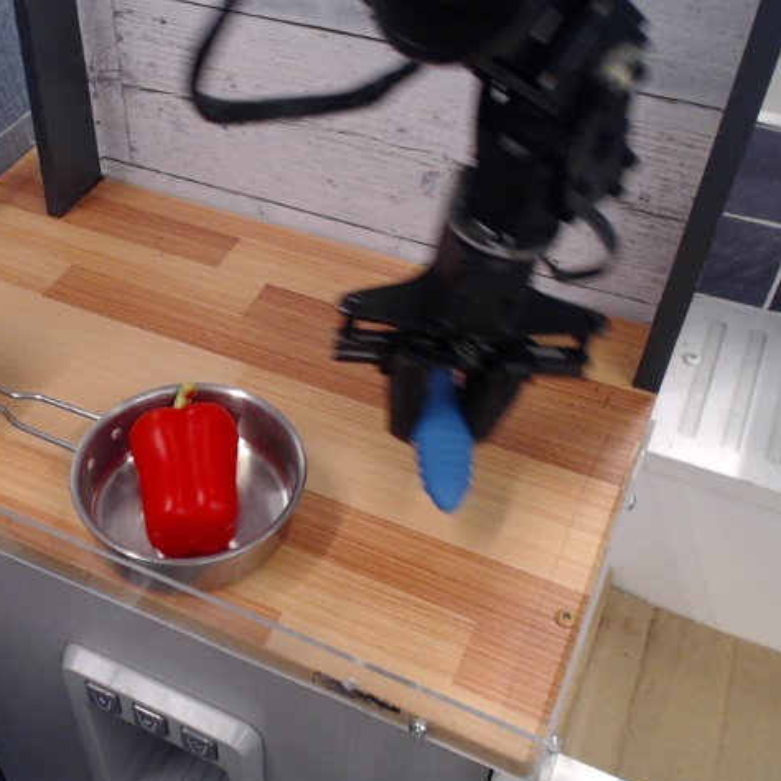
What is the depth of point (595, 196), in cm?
34.1
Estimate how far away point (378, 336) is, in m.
0.400
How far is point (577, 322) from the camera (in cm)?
38.9
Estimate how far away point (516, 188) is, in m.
0.334
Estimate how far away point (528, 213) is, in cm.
33.5
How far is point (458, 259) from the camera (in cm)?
36.3
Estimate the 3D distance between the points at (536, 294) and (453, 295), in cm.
4.7
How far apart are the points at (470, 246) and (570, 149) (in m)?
0.046
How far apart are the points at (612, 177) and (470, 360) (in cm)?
9.4
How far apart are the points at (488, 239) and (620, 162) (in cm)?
5.0
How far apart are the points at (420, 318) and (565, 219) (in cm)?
6.8
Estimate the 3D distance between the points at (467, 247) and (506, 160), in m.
0.036
